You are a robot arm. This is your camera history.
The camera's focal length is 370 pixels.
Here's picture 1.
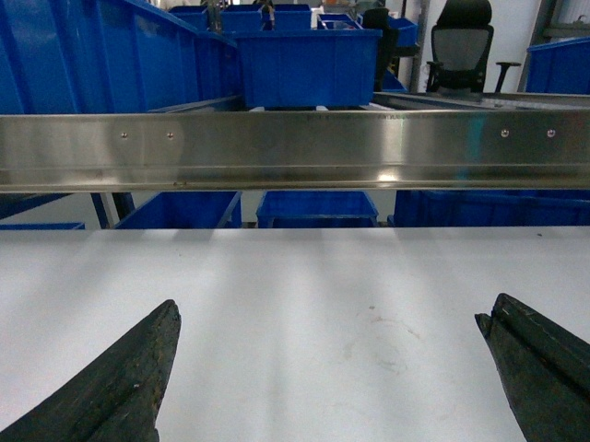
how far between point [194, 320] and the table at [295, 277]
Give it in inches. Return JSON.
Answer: {"answer_in": 5.1}
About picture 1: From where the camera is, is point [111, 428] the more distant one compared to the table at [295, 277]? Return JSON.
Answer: {"answer": false}
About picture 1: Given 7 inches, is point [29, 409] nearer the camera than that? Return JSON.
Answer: {"answer": false}
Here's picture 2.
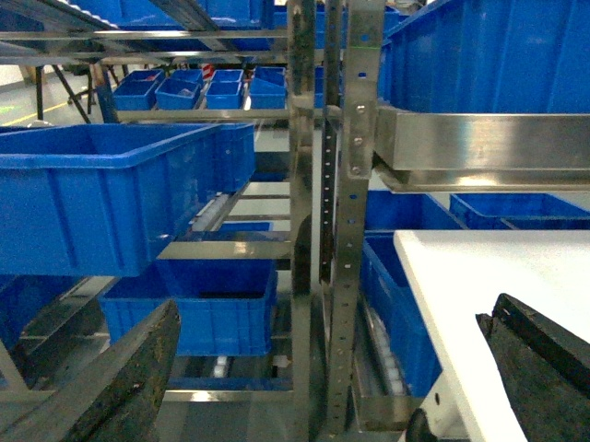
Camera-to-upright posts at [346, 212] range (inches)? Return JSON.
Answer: {"answer_in": 26.5}
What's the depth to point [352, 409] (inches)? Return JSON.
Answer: {"answer_in": 41.5}
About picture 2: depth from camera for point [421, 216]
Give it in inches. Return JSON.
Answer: {"answer_in": 61.0}
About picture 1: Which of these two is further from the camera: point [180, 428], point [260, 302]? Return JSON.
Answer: {"answer": "point [260, 302]"}
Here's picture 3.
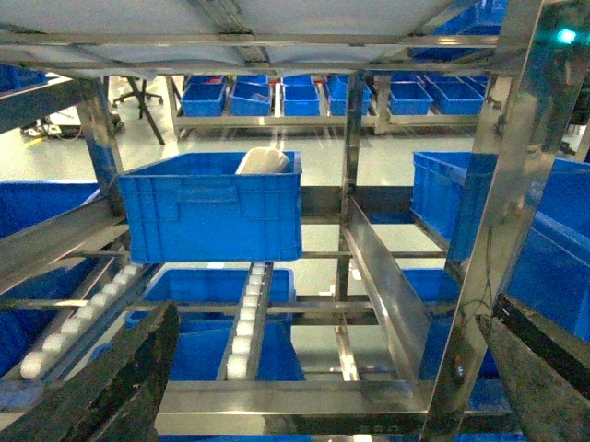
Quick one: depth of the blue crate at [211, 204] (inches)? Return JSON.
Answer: {"answer_in": 25.1}
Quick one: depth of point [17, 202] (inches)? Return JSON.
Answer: {"answer_in": 44.5}
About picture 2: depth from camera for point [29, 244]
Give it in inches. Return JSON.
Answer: {"answer_in": 19.4}
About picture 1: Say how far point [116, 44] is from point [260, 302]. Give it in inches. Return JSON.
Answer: {"answer_in": 15.4}
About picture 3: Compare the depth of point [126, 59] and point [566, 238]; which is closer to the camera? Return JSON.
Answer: {"answer": "point [566, 238]"}
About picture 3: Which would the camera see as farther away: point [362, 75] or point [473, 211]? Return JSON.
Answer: {"answer": "point [362, 75]"}
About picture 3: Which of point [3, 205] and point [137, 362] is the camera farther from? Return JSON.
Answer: {"answer": "point [3, 205]"}
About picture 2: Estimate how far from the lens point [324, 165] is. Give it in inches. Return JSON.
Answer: {"answer_in": 49.8}
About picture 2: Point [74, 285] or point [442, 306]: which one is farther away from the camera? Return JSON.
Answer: {"answer": "point [74, 285]"}
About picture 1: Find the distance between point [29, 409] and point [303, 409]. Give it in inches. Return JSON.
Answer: {"answer_in": 9.0}
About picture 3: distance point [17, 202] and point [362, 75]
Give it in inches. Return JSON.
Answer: {"answer_in": 42.7}
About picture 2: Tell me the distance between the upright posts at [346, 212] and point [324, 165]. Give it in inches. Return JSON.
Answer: {"answer_in": 24.4}
